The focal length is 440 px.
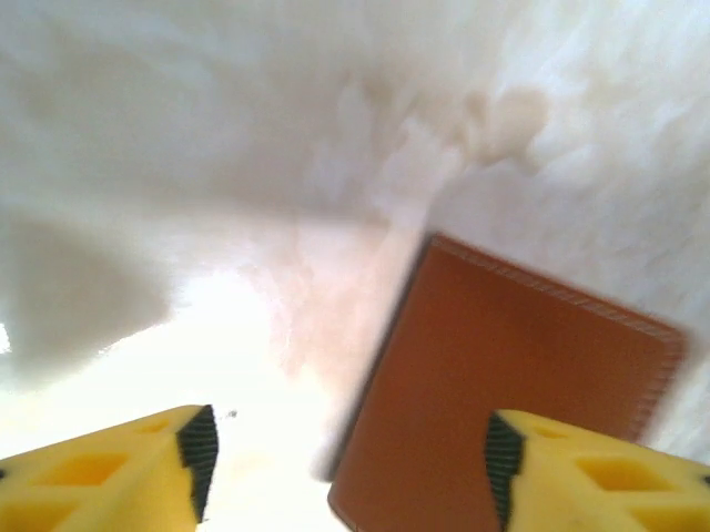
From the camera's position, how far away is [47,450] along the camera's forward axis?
7.0cm

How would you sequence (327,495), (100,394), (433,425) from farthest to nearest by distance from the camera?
(327,495) → (433,425) → (100,394)

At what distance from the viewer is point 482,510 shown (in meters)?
0.128

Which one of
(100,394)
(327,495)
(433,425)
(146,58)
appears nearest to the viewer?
(146,58)

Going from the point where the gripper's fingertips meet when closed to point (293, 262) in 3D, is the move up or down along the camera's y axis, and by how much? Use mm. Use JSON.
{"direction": "up", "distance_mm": 36}

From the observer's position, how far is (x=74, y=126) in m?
0.087

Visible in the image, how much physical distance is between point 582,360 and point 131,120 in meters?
0.126

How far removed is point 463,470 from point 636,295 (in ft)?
0.545

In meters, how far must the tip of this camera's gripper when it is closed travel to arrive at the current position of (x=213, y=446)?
0.030

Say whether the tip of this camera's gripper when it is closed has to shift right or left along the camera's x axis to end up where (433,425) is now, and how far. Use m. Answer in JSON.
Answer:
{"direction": "right", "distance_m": 0.027}

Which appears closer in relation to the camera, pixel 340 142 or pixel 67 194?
pixel 67 194

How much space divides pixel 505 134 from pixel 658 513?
11.8cm

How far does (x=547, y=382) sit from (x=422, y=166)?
2.85 inches

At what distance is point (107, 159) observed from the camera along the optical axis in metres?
0.092

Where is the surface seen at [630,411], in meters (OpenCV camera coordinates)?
(0.073, 0.037, 0.111)

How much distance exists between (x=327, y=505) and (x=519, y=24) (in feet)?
0.596

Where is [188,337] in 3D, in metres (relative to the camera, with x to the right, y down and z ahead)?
(-0.042, 0.018, 0.115)

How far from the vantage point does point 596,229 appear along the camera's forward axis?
0.193 metres

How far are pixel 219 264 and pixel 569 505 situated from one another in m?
0.089

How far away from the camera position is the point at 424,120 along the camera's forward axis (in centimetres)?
12.8

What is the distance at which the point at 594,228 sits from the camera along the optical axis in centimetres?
19.2

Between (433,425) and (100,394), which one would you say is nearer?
(100,394)

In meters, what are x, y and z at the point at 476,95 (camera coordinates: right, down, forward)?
(0.040, -0.054, 0.134)

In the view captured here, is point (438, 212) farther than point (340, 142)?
Yes

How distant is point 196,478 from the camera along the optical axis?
8.5cm

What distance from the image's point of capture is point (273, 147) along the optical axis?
0.109 meters

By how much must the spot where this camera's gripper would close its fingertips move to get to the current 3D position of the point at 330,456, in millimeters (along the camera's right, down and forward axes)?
(-7, 34, 66)
